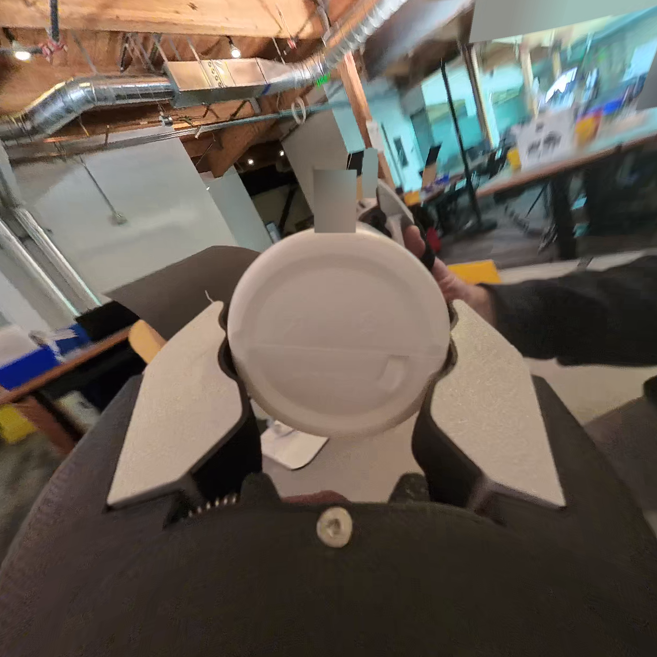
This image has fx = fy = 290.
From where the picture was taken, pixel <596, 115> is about 5.7 feet away.
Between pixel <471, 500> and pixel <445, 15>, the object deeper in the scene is pixel <445, 15>.
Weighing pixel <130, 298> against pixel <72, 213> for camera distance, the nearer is pixel <130, 298>.
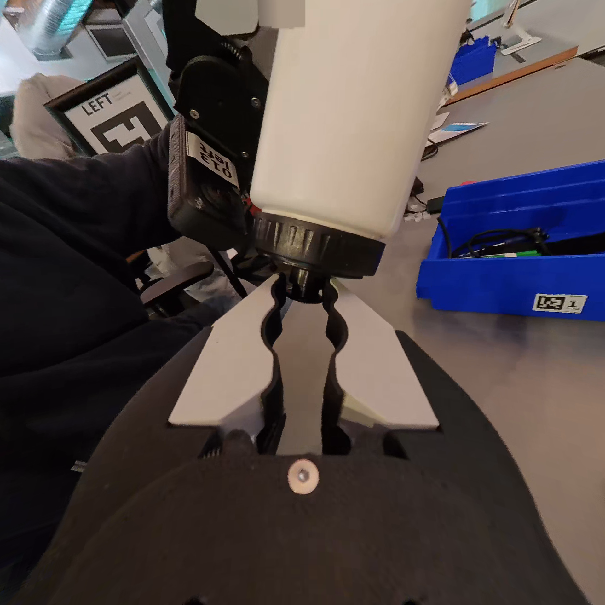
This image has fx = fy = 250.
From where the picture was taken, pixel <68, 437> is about 0.8 feet away.
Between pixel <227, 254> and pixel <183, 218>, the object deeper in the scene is pixel <227, 254>.
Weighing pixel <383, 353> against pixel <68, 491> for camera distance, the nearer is pixel <383, 353>.
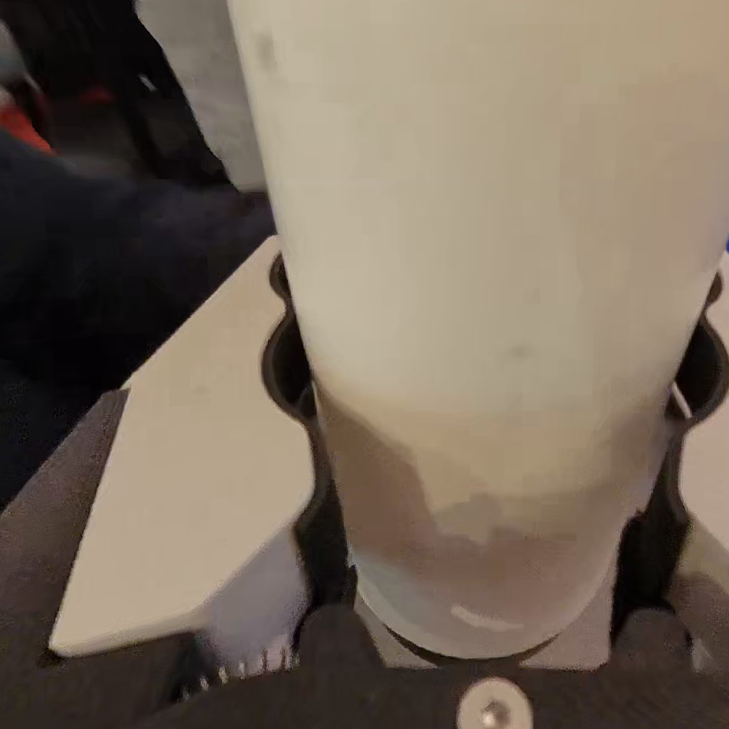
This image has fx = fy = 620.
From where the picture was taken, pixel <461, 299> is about 0.2 feet away.
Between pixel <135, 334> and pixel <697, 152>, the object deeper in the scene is pixel <135, 334>.
